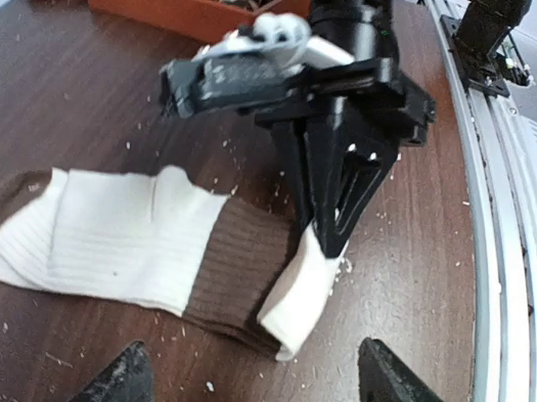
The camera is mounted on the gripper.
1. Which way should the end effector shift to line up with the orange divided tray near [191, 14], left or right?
left
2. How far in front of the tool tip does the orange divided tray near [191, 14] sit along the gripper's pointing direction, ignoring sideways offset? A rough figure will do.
31 cm
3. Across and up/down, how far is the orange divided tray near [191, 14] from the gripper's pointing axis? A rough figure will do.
7 cm left / 11 cm up
